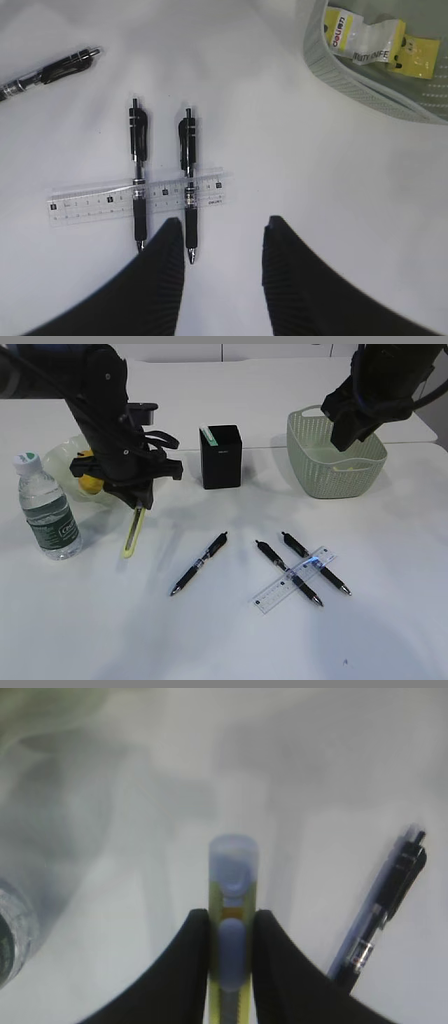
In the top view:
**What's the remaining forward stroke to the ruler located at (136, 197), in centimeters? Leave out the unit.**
17.6

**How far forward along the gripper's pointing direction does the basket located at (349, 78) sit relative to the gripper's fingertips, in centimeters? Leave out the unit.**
14.9

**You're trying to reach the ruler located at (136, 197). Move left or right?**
left

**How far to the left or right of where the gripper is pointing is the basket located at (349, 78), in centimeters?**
right by 9.6

